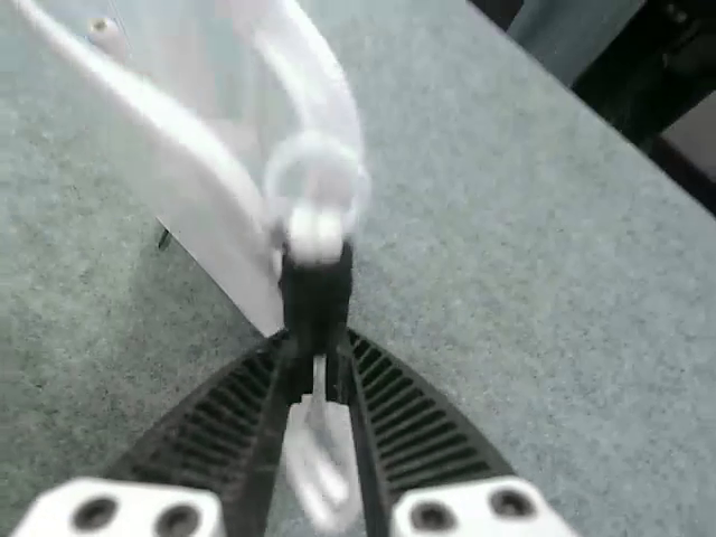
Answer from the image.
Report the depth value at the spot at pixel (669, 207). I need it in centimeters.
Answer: I'd estimate 40.4 centimeters.
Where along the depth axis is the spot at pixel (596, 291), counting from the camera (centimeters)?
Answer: The depth is 35.1 centimeters.
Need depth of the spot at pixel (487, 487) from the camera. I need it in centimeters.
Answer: Estimated at 7.7 centimeters.
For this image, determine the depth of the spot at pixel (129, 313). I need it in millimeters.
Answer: The depth is 264 millimeters.
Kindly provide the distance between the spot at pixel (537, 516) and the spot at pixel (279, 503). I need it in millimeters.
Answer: Estimated: 201 millimeters.
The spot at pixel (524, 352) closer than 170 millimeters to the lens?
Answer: no
